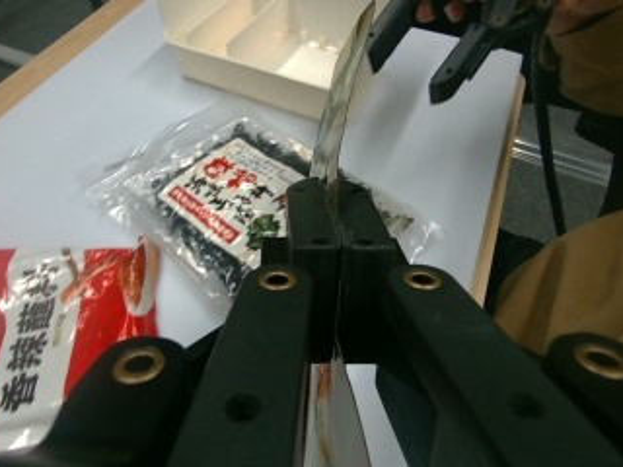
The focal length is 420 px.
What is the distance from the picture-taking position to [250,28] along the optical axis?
0.452m

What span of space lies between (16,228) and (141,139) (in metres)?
0.143

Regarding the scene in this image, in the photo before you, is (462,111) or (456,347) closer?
(456,347)

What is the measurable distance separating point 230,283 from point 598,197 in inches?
53.23

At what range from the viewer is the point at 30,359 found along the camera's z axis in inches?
11.36

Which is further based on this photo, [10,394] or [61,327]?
[61,327]

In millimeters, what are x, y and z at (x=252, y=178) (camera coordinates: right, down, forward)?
(-53, -49, 374)

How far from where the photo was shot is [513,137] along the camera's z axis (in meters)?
0.455

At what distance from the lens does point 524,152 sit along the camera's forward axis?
1.348 metres

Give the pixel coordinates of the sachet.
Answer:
(345, 107)

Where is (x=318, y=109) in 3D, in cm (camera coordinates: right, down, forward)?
(0.6, -12.6, 43.0)

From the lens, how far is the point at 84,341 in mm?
293

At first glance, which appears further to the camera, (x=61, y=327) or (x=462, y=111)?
(x=462, y=111)

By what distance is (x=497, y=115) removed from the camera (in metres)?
0.468

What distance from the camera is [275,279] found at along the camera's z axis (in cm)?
8.0

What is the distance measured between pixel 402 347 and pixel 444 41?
1.833ft

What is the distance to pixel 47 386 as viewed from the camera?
276 millimetres

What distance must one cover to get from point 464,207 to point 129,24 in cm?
48.9
